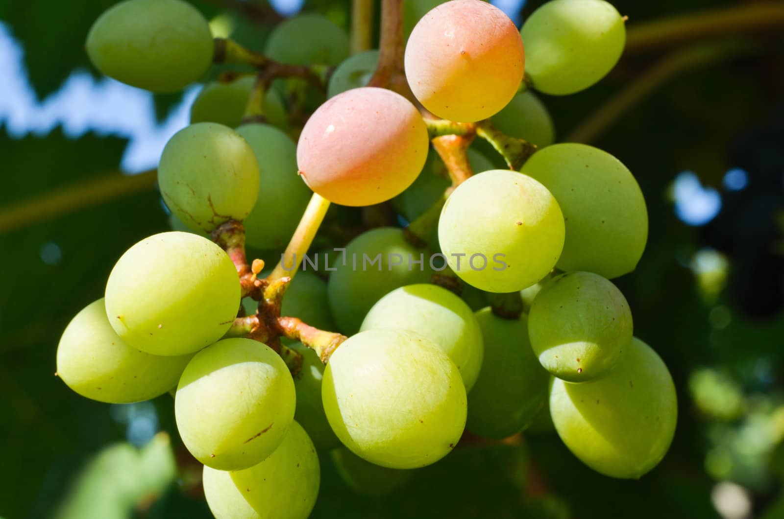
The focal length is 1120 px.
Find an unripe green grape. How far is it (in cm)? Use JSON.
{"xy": [394, 399], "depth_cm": 13.2}
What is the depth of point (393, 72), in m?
0.169
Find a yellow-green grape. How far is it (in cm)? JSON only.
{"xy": [619, 414], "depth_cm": 15.2}
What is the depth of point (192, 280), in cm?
13.3
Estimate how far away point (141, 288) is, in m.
0.132
